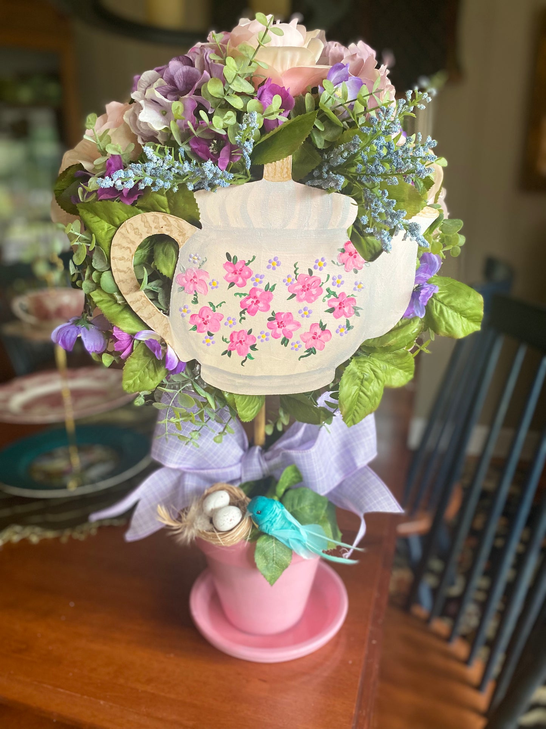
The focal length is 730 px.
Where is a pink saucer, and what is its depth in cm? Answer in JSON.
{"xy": [278, 644], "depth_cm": 57.5}
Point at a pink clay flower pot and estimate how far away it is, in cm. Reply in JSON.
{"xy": [256, 589], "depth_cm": 55.8}
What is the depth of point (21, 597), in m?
0.642
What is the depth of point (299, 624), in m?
0.596
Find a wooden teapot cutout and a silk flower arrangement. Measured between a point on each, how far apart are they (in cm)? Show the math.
Wooden teapot cutout: at (268, 284), depth ≈ 47.2 cm
Silk flower arrangement: at (262, 267), depth ≈ 46.9 cm
Difference across the image ≈ 1.2 cm
Depth difference = 47.2 - 46.9 = 0.3 cm
Distance = sqrt(difference across the image^2 + depth difference^2) = sqrt(1.2^2 + 0.3^2) = 1.2 cm
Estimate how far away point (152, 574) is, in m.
0.664
